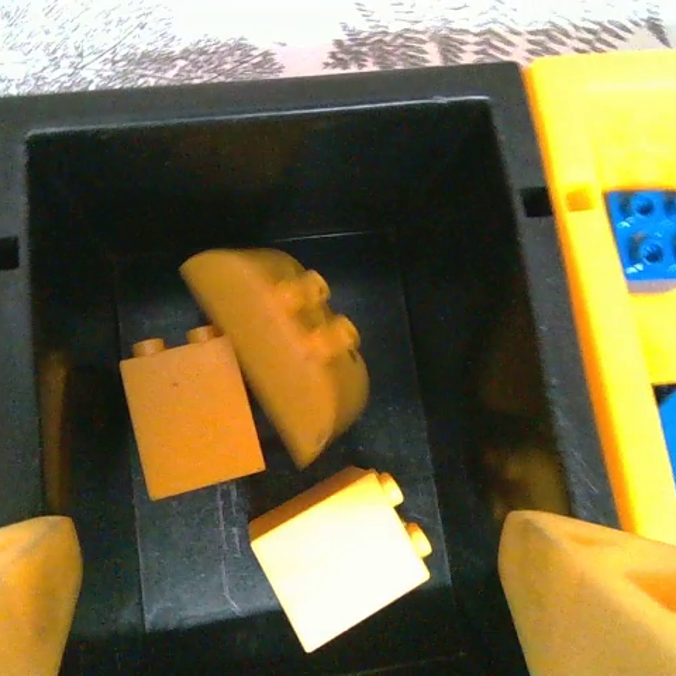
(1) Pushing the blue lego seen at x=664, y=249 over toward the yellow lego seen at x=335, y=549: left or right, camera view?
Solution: left
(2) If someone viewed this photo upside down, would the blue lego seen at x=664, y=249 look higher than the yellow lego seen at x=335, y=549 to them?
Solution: no
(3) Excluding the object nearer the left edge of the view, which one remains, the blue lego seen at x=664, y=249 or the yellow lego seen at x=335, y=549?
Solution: the blue lego
